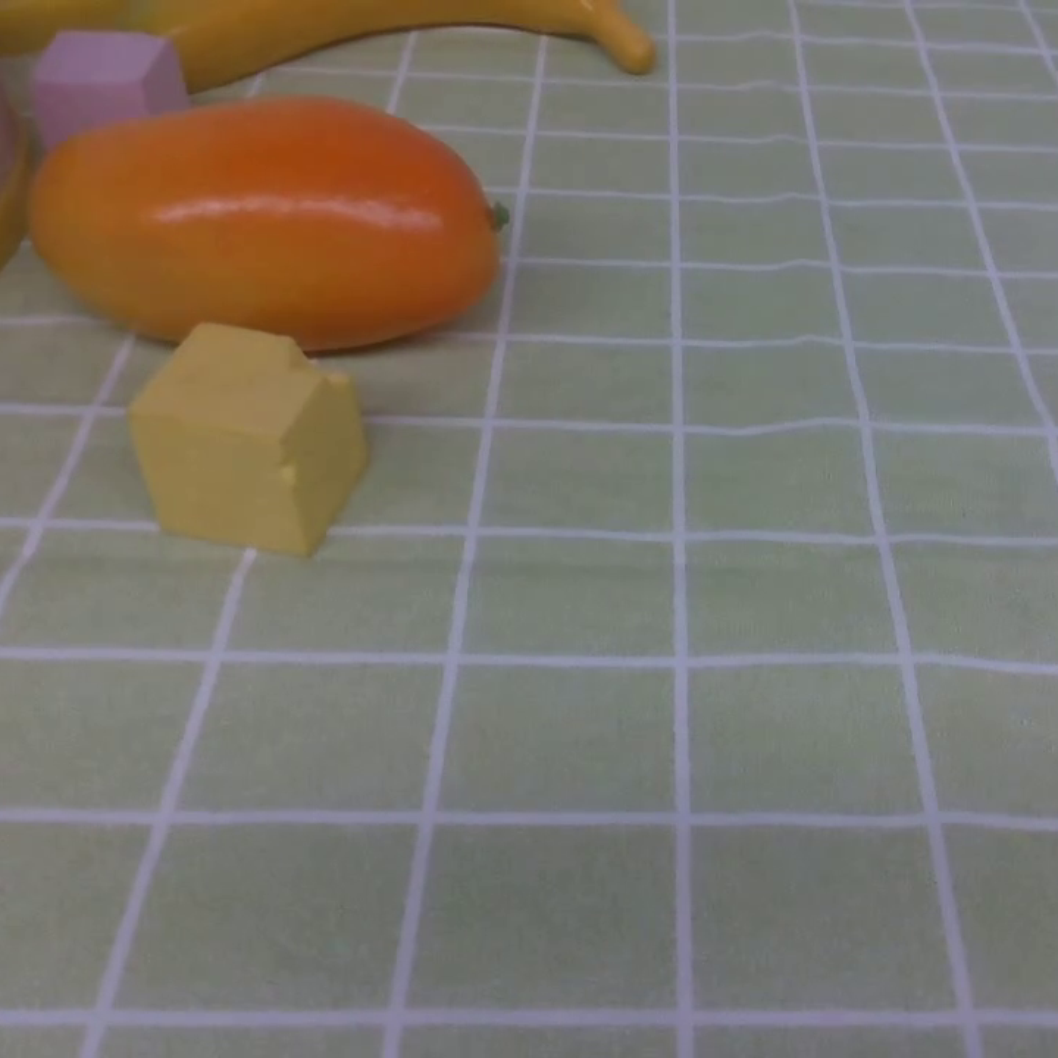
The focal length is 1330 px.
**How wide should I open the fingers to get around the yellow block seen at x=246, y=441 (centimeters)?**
5 cm.

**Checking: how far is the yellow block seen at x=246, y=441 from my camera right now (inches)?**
11 in.

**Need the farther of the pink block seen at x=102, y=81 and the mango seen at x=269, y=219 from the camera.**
The pink block.

